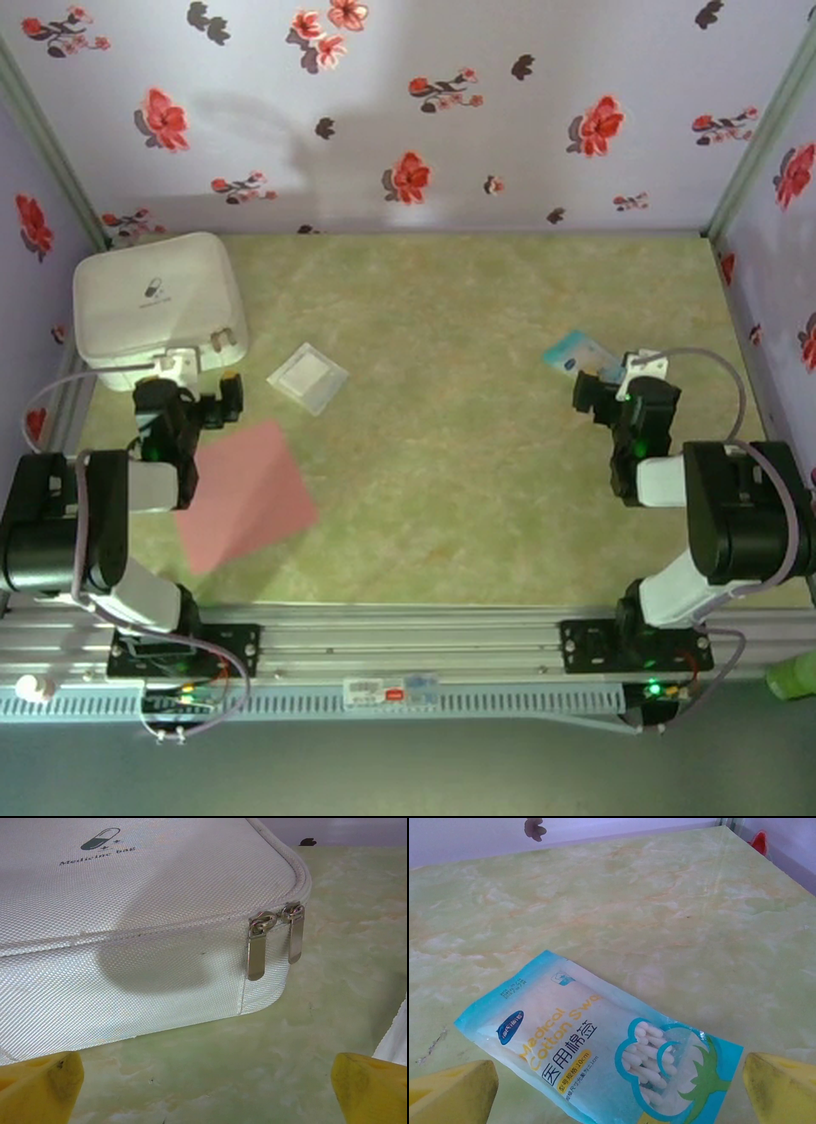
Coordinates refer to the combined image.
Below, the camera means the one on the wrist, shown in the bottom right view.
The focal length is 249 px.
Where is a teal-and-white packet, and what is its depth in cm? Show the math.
Location: (600, 1054)
Opposite edges: (565, 1111), (624, 992)
Size in pixels = √((624 − 565)² + (1111 − 992)²) = 133 px
Physical size ≈ 8.2 cm
Distance from the camera = focal length × physical size / size in pixels = 249 × 8.2 / 133 = 15.4 cm
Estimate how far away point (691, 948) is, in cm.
22.2
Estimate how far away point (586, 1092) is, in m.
0.131
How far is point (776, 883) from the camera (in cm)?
28.3
